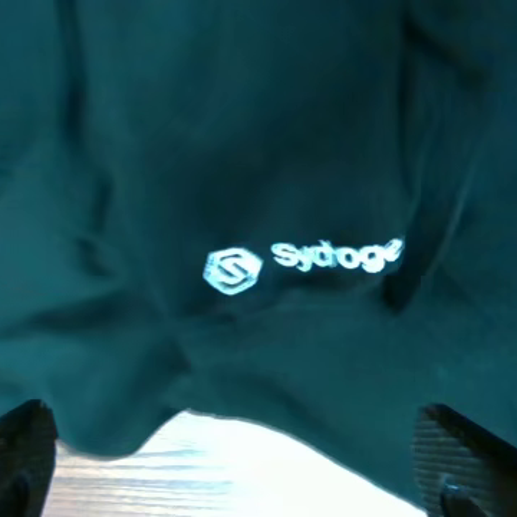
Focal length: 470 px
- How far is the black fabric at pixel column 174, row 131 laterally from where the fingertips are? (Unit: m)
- Looks like 0.02 m left.
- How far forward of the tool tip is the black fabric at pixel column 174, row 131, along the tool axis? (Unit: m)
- The black fabric at pixel column 174, row 131: 0.09 m.
